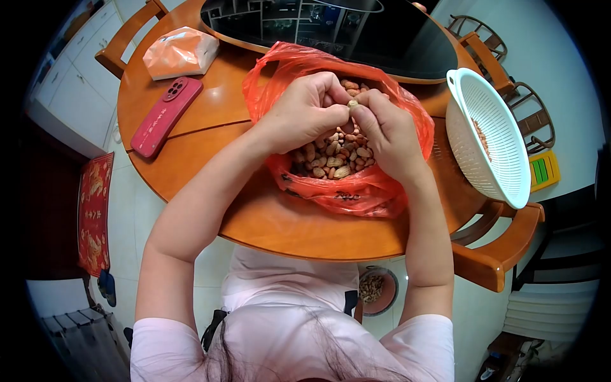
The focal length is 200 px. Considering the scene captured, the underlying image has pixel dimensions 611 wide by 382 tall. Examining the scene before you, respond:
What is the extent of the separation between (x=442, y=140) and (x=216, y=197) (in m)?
0.422

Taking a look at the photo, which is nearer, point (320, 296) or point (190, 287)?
point (190, 287)

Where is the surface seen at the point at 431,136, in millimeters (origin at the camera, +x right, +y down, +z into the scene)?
(173, -83, 236)

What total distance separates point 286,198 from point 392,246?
0.574 feet

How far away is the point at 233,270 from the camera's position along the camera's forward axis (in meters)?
0.445

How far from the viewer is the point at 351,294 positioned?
45.1cm

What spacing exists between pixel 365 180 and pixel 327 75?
0.129 metres

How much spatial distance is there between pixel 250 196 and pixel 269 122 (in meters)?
0.117

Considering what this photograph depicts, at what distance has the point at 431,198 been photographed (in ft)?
0.699

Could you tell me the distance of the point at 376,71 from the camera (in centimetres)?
22.5

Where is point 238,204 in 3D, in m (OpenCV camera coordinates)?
(-0.101, 0.015, 0.255)

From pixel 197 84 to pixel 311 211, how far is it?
299 millimetres

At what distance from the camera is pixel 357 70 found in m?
0.237

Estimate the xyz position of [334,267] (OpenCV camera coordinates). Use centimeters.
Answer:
(6.3, 20.3, 51.2)

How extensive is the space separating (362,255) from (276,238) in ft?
0.410

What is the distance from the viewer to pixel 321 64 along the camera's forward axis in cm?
24.5

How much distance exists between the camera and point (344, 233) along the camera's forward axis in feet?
0.880

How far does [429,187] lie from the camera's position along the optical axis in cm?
21.0

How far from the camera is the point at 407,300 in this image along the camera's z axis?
26.8 centimetres
